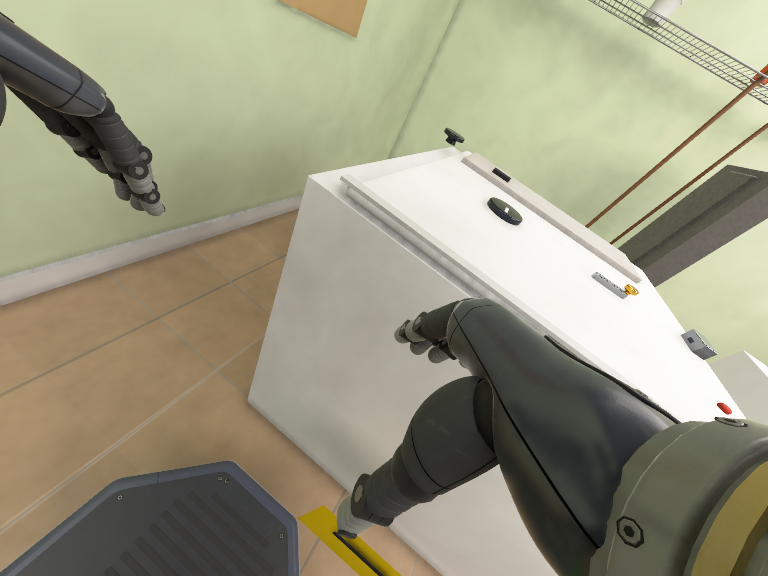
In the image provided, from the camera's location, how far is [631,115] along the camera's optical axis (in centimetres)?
172.4

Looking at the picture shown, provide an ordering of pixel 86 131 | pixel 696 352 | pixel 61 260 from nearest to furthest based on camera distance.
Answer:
pixel 86 131, pixel 696 352, pixel 61 260

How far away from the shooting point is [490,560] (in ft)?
2.191

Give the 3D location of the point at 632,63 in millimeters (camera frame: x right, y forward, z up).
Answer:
(1495, 1626, 1351)

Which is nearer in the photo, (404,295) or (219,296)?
(404,295)

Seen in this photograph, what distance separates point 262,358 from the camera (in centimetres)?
73.2

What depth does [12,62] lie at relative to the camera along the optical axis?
0.142 metres

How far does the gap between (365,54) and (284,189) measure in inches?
33.01

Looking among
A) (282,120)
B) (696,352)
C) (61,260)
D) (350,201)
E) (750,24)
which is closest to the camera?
(350,201)

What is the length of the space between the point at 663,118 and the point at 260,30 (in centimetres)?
228.1

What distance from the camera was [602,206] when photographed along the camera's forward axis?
199.7cm

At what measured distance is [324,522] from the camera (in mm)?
450

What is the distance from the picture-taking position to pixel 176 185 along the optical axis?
1.051m

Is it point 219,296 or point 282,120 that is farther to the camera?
point 282,120

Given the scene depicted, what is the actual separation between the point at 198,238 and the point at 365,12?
4.324 ft

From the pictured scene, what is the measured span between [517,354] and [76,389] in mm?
1179

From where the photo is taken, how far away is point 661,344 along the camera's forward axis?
1.668 ft

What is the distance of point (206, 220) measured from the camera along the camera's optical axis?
127.8 cm

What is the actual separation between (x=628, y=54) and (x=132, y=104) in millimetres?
2501

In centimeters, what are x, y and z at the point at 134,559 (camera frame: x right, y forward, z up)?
(-43.9, 47.6, -47.8)

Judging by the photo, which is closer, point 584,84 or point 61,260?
point 61,260

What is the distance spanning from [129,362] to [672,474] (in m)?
1.210

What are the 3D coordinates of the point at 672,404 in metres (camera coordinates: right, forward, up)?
(0.393, 0.368, -0.159)
